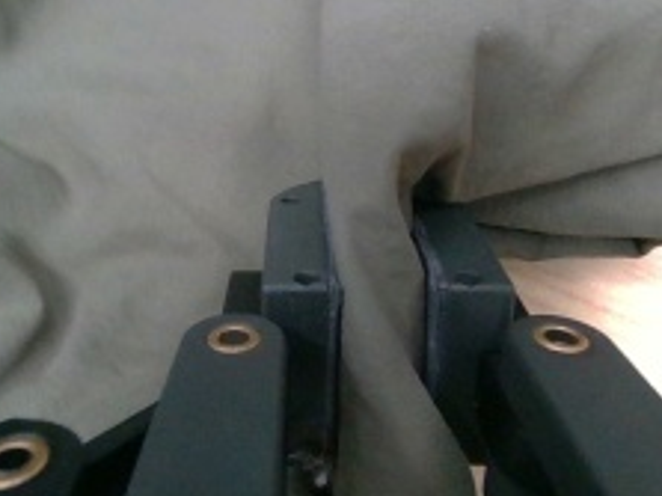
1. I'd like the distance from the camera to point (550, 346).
The depth is 7 cm.
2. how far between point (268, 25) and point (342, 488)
Best guess: 9 cm.
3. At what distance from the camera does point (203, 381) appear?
Point (203, 381) sits about 7 cm away.
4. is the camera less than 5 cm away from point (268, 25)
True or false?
False
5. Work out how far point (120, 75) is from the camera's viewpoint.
Somewhere near 13 cm.
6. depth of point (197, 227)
Maybe 12 cm.
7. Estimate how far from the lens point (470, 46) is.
Point (470, 46) sits about 9 cm away.
